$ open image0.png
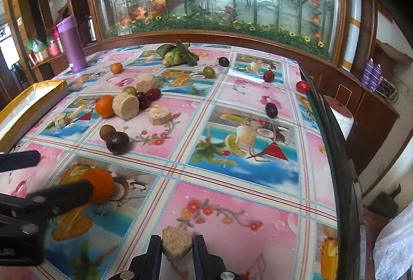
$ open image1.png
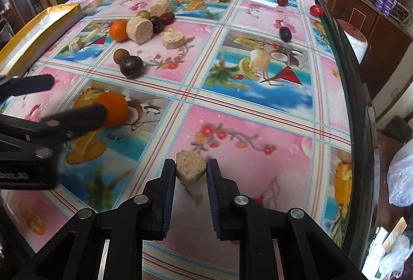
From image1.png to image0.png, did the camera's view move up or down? up
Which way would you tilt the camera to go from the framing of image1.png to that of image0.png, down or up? up
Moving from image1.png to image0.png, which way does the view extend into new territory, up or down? up
